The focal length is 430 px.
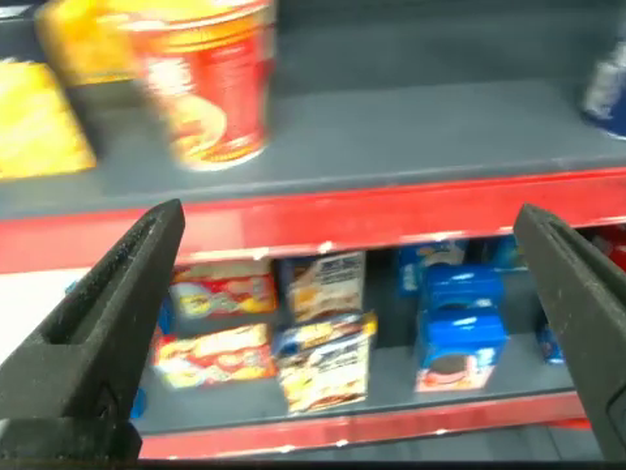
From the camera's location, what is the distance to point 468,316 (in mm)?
536

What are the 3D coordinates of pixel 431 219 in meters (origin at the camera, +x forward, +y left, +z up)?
(0.301, -0.083, 0.011)

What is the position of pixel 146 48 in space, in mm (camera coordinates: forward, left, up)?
(243, 94, 106)

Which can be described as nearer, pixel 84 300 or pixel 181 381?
pixel 84 300

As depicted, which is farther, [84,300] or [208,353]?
[208,353]

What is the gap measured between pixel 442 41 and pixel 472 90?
0.105 metres

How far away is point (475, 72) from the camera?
1.281ft

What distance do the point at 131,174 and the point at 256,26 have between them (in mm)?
135

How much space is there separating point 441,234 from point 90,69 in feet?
1.147

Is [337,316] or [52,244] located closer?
[52,244]

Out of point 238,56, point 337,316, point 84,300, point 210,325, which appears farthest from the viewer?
point 210,325

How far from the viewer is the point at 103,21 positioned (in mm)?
374

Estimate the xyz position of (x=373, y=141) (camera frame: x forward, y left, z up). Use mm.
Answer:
(318, -45, 69)

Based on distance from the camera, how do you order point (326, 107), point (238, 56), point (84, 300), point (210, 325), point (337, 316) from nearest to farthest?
point (84, 300) < point (238, 56) < point (326, 107) < point (337, 316) < point (210, 325)

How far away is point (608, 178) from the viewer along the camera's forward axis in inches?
11.66

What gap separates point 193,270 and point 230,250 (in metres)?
0.374

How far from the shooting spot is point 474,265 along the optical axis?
59.8cm

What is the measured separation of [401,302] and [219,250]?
472 mm

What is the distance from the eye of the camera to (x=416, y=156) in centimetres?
30.5

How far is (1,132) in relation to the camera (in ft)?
0.931

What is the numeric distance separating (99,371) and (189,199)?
0.720ft

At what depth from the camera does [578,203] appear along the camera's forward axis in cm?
30.3

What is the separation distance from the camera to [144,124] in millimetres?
351
